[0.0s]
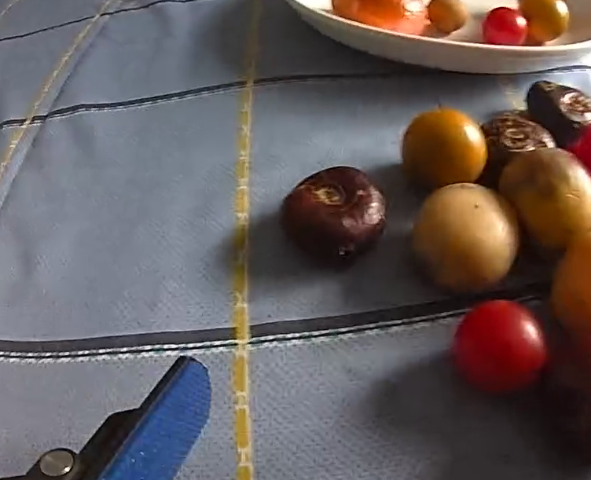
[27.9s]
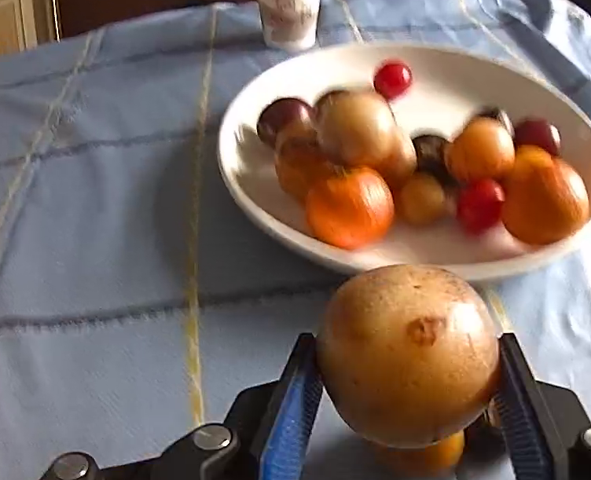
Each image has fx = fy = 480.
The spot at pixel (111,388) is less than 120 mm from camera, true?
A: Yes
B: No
B
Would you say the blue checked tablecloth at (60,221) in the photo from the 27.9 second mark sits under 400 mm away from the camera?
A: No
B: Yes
B
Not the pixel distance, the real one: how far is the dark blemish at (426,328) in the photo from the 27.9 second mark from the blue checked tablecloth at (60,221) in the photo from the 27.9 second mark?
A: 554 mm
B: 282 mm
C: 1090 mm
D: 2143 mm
B
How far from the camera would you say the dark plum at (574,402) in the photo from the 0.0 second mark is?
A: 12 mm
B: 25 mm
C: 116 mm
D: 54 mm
C
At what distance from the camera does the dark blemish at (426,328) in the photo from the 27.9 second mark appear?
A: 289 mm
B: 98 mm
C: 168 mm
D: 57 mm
B
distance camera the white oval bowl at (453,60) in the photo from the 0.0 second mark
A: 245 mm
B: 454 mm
A
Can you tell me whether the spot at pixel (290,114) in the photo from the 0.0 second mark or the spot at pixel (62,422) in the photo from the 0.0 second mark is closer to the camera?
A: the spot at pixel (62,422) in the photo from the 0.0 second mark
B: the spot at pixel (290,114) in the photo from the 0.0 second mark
A
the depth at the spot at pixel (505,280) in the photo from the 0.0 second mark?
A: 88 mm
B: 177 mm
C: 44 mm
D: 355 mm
B
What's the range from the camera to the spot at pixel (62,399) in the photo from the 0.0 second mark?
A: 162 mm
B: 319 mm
A
